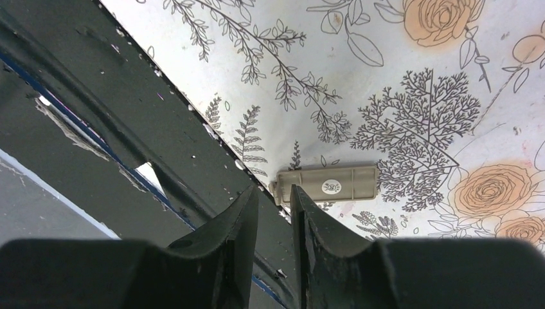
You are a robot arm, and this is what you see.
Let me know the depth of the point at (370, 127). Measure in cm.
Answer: 14 cm
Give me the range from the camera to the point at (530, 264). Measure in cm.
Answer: 3 cm
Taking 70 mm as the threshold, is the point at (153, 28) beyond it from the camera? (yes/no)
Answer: Yes
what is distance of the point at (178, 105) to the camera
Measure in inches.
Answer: 6 in
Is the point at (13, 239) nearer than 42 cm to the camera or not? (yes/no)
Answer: Yes
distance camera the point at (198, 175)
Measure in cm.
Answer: 17 cm
